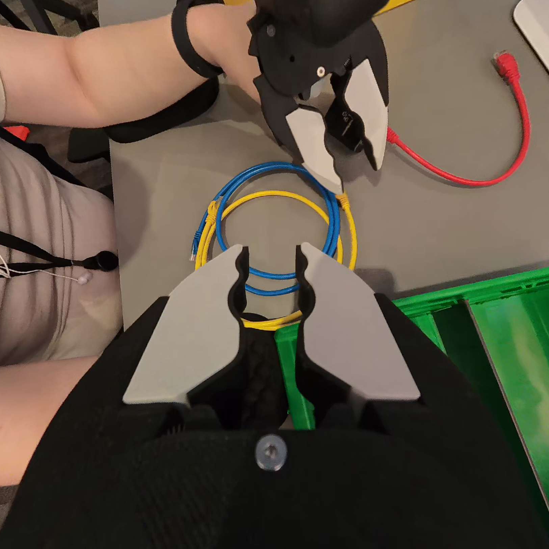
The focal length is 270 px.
depth order the spot at pixel column 27, row 326 vs the spot at pixel column 402, row 315 - farther ... The spot at pixel column 27, row 326
distance between the spot at pixel column 25, row 14 and the spot at pixel column 27, row 326 ... 99 in
est. distance the spot at pixel column 402, row 15 to the spot at pixel column 193, row 77 ... 12 in
